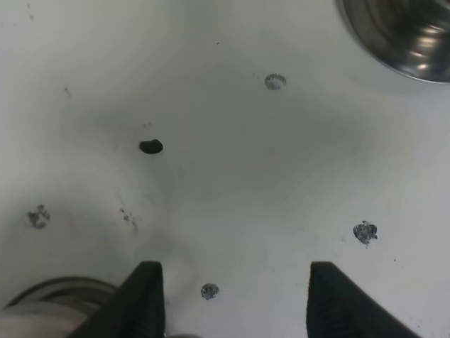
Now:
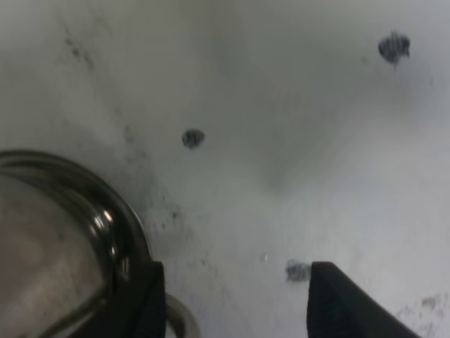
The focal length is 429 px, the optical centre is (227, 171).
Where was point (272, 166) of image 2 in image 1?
[273, 320]
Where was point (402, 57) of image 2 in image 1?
[372, 241]
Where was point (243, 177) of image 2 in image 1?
[249, 328]
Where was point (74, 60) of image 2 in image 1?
[125, 226]
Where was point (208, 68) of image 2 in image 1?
[226, 238]
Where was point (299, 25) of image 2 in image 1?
[295, 212]
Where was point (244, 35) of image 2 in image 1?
[254, 216]
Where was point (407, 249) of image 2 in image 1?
out of view
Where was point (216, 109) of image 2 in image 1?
[230, 270]
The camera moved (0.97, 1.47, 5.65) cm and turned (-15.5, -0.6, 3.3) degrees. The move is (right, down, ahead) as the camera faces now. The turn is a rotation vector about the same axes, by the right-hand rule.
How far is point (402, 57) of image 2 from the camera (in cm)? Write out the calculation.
Same point in image 1: (372, 241)
Lens distortion: small
Without the rotation = (372, 241) rotated by (15.5, 0.6, -3.3) degrees = (377, 116)
Disparity in y = 116 - 57 = 59 px
Pixels from centre = 116 - 171 = -55 px
Depth = (focal length * move down - pixels from centre * move ahead) / disparity = (429 * 1.47 - (-55) * 5.65) / 59 = (630.63 - (-310.75)) / 59 = 941.38 / 59 = 16.0 cm
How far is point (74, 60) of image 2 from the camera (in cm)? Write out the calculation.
Same point in image 1: (125, 226)
Lens distortion: small
Without the rotation = (125, 226) rotated by (15.5, 0.6, -3.3) degrees = (130, 115)
Disparity in x = 130 - 74 = 56 px
Pixels from centre = 130 - 227 = -97 px
Depth = (focal length * move right - pixels from centre * move ahead) / disparity = (429 * 0.97 - (-97) * 5.65) / 56 = (416.13 - (-548.05)) / 56 = 964.18 / 56 = 17.2 cm
